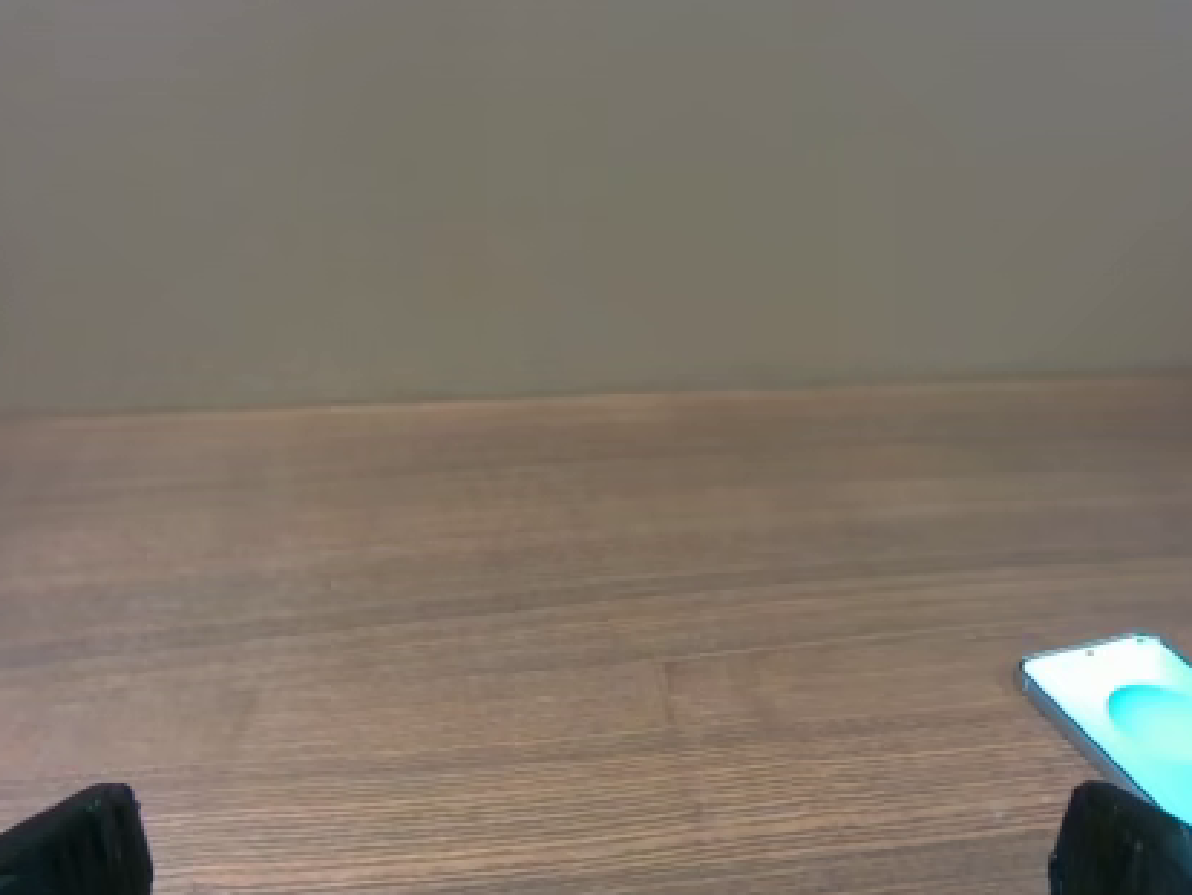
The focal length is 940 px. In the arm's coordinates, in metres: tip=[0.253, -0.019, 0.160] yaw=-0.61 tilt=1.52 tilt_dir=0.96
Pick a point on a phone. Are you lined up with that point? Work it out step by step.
Phone: pixel (1161, 729)
Spot straight below the gripper: below the picture
Offset right in the picture ≈ 0.208 m
Offset up in the picture ≈ 0.196 m
Picture right, in the arm's axes = (cos(yaw), sin(yaw)) = (cos(-0.61), sin(-0.61)) = (0.820, -0.573)
Picture up, in the arm's axes = (-sin(yaw), cos(yaw)) = (0.573, 0.820)
Move = offset right × picture right + offset up × picture up = 0.208 × (0.820, -0.573) + 0.196 × (0.573, 0.820) = (0.283, 0.042) m
New position = tip + move = (0.253, -0.019) + (0.283, 0.042) = (0.536, 0.023) m
Length of the move = √(0.283² + 0.042²) = 0.286 m
Lined up (within 0.02 m)? 0.286 ≥ 0.02, so no
